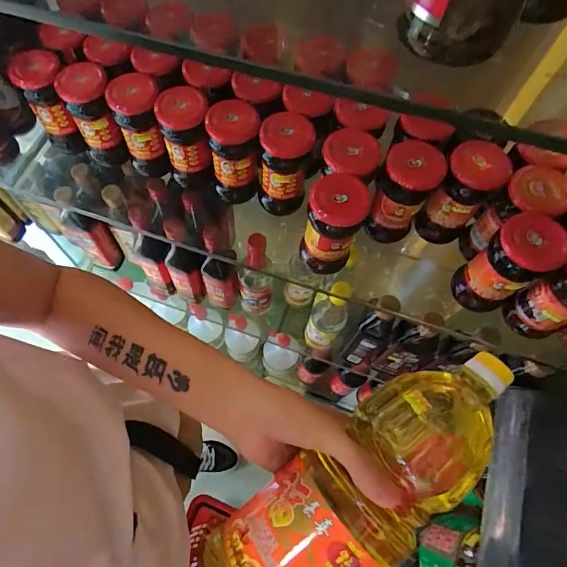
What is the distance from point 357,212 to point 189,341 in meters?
0.22

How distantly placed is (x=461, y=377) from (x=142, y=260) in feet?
1.94

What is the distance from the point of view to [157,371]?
364 mm

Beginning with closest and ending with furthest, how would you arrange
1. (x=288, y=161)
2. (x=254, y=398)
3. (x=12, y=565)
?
(x=12, y=565)
(x=254, y=398)
(x=288, y=161)

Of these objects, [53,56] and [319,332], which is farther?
[319,332]

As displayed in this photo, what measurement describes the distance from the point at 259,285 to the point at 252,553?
47.1 centimetres

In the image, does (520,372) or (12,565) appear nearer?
(12,565)

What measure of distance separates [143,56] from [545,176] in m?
0.49

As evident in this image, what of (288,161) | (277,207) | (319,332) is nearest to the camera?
(288,161)

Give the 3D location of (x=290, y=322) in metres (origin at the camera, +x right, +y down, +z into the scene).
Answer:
(0.016, 0.123, 1.313)

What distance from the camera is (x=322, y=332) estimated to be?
75.8 cm

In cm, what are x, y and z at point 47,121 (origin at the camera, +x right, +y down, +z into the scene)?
(-33.8, -23.2, 55.8)

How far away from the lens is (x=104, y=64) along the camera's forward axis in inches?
21.19

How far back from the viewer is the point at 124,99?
0.50 m

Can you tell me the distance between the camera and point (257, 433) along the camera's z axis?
13.06 inches

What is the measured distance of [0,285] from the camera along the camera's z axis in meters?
0.32

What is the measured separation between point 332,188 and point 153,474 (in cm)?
37.6

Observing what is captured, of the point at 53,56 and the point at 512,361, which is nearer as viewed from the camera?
the point at 53,56

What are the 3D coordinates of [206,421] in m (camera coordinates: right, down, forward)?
(-0.067, 0.117, 0.345)

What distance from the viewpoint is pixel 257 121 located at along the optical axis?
483 mm

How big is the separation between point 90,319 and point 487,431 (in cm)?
35.1

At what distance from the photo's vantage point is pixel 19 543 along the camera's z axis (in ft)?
0.76

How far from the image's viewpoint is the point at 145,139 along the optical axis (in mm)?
538
